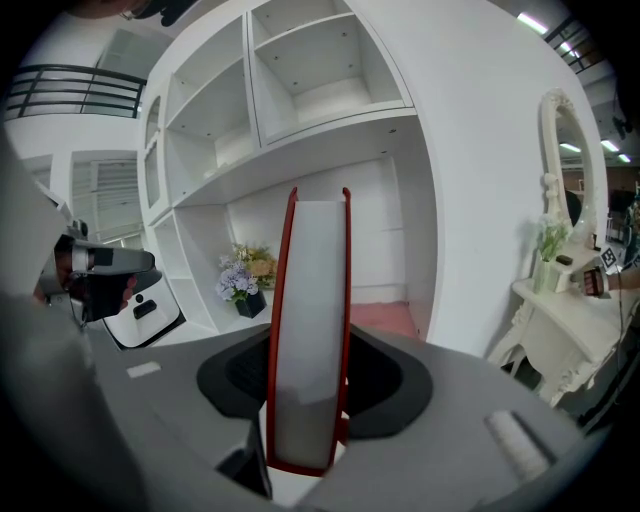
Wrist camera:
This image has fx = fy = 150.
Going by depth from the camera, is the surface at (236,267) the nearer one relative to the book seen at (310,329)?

nope

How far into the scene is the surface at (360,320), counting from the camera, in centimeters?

47.1

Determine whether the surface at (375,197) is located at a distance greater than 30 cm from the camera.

yep

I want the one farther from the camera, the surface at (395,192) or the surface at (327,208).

surface at (395,192)

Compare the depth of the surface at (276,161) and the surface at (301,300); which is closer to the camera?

surface at (301,300)

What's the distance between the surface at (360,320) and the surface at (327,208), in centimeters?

47.8

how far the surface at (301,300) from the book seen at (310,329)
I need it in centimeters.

1.5

